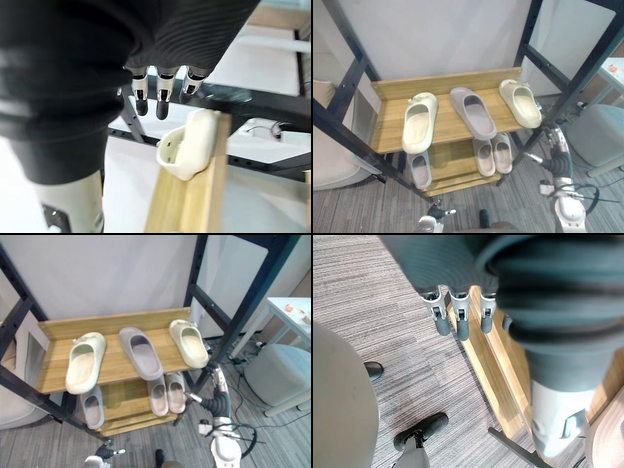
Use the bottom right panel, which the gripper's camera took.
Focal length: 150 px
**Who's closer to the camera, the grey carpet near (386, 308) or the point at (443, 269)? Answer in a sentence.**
In the comparison between the grey carpet near (386, 308) and the point at (443, 269), the closer to the camera is the point at (443, 269).

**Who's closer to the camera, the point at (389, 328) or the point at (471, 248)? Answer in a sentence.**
In the comparison between the point at (389, 328) and the point at (471, 248), the closer to the camera is the point at (471, 248).

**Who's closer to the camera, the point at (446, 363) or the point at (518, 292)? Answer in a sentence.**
In the comparison between the point at (446, 363) and the point at (518, 292), the closer to the camera is the point at (518, 292).

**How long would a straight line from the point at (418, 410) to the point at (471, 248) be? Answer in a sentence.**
Between the point at (418, 410) and the point at (471, 248), the distance is 55.8 centimetres.

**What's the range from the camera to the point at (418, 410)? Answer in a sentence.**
The picture puts the point at (418, 410) at a depth of 52.1 centimetres.

